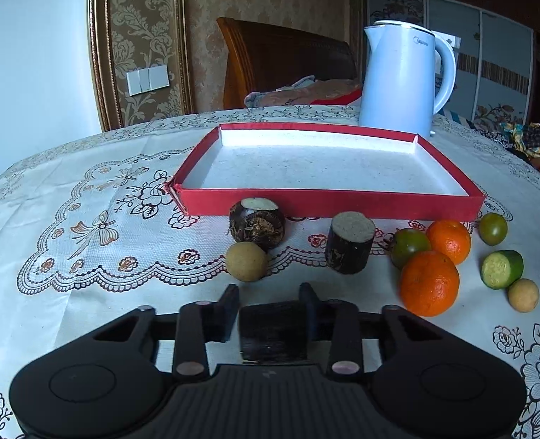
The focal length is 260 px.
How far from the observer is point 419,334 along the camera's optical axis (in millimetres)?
74

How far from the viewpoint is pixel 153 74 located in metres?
0.80

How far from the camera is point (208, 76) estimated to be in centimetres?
108.3

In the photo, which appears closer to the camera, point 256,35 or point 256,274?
point 256,274

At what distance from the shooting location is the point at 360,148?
37.5 centimetres

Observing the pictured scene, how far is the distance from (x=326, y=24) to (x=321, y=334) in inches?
98.59

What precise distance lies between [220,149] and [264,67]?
3.505ft

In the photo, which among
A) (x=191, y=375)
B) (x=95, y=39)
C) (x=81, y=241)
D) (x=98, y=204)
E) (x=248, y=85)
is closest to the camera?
(x=191, y=375)

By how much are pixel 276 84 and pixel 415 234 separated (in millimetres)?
1344

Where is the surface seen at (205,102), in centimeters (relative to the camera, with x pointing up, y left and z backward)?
(54.8, 29.8, -112.9)

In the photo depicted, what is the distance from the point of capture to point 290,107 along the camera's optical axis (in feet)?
2.04

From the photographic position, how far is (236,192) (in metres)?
0.22

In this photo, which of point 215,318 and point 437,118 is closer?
point 215,318

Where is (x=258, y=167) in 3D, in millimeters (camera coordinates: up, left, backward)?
(64, 15, -325)

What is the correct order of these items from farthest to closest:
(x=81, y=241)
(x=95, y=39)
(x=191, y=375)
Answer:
(x=95, y=39) > (x=81, y=241) > (x=191, y=375)

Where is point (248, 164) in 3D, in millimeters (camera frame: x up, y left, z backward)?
(69, 28, -332)

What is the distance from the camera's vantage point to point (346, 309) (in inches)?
3.63

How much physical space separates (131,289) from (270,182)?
0.18m

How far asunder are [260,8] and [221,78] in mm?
557

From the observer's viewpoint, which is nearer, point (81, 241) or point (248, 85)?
point (81, 241)

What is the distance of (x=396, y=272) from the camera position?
184mm

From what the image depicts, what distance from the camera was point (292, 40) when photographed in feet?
4.56

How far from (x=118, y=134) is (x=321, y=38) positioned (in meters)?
1.88
